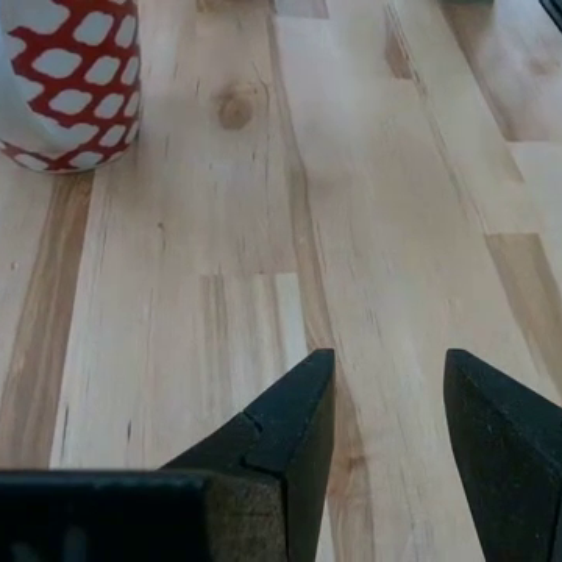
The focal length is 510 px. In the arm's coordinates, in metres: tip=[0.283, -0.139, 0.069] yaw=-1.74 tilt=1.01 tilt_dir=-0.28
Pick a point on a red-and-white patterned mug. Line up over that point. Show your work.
Red-and-white patterned mug: at (33, 60)
Going straight down, the gripper lands at: (343, 482)
Offset right in the picture ≈ -0.119 m
Offset up in the picture ≈ 0.115 m
Picture right, in the arm's axes = (cos(yaw), sin(yaw)) = (cos(-1.74), sin(-1.74)) = (-0.168, -0.986)
Picture up, in the arm's axes = (-sin(yaw), cos(yaw)) = (0.986, -0.168)
Move = offset right × picture right + offset up × picture up = -0.119 × (-0.168, -0.986) + 0.115 × (0.986, -0.168) = (0.133, 0.098) m
New position = tip + move = (0.283, -0.139) + (0.133, 0.098) = (0.416, -0.041) m
Distance to move = √(0.133² + 0.098²) = 0.165 m
Already lined up (within 0.02 m)? 0.165 ≥ 0.02, so no
